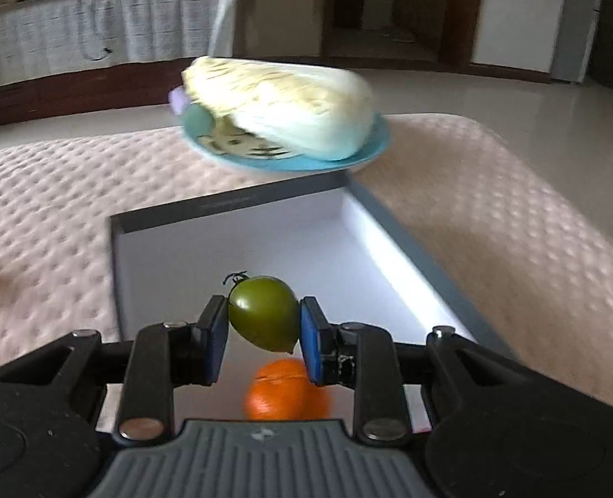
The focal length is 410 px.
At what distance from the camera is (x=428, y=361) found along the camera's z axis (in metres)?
0.096

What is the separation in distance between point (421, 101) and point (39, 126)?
1790mm

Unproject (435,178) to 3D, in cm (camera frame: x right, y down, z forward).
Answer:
(12.6, -6.6, 38.5)

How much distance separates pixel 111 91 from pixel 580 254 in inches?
65.19

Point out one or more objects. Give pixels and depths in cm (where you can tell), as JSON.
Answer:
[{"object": "shallow grey box", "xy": [210, 209], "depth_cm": 26.9}, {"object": "blue plate", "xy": [293, 160]}, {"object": "green tomato", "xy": [263, 320], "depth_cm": 14.0}, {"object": "cabbage", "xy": [282, 107], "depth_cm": 34.5}, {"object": "orange", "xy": [279, 389], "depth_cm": 17.4}]

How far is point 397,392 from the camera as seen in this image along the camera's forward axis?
7.5 cm

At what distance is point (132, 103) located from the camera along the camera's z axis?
150.3 cm

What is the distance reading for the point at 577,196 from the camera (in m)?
1.432

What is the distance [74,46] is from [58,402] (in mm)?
1691

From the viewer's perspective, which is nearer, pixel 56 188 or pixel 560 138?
pixel 56 188

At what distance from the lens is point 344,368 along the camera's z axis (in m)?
0.108

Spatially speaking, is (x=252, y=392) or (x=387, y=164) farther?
(x=387, y=164)

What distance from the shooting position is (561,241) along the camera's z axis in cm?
32.4

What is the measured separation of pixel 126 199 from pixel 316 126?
0.173 m

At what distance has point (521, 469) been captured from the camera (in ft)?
0.164

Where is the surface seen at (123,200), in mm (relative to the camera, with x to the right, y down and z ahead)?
(-154, -39, 323)

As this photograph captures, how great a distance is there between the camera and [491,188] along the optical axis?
0.382 m

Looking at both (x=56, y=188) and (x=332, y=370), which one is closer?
(x=332, y=370)
